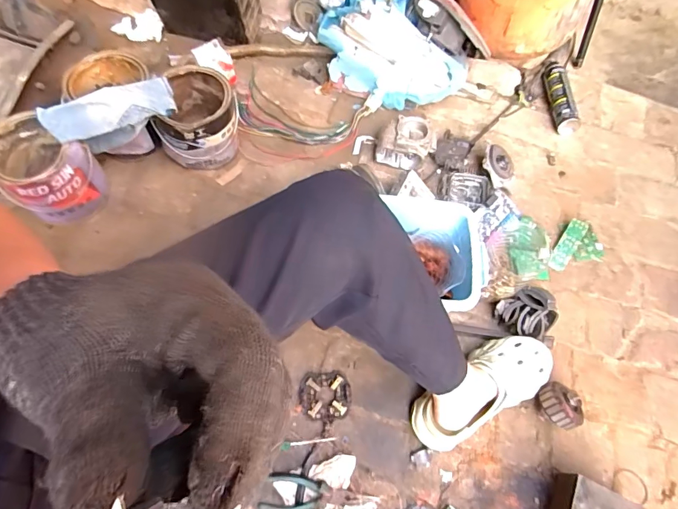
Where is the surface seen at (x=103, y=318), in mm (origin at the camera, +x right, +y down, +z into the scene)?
(-83, 23, 151)

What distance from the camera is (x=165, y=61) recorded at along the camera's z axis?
1.078m

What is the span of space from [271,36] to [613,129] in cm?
88.5

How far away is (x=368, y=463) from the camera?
702 millimetres

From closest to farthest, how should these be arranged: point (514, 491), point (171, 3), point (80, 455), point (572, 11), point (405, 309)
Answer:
point (80, 455) → point (405, 309) → point (514, 491) → point (572, 11) → point (171, 3)

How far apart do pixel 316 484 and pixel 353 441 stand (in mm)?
89

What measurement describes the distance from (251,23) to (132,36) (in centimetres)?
32.4

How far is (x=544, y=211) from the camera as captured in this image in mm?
926

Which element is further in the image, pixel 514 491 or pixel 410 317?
pixel 514 491

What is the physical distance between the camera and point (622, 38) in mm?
1152

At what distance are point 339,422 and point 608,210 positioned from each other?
0.722 m

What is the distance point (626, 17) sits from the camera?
118.6 cm

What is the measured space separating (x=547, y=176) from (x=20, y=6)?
1199mm

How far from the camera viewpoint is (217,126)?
2.819 feet

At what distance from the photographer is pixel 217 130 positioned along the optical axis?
86.5 centimetres

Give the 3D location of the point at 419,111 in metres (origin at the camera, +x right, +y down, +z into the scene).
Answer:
(0.197, -0.349, 1.050)

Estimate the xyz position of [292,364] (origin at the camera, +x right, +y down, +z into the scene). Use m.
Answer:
(-0.084, 0.196, 0.769)

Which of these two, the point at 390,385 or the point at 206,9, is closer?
the point at 390,385

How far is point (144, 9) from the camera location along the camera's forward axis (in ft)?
3.808

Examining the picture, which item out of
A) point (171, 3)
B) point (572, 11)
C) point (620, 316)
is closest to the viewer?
point (620, 316)

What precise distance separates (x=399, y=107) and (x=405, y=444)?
740 mm

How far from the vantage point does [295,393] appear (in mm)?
742
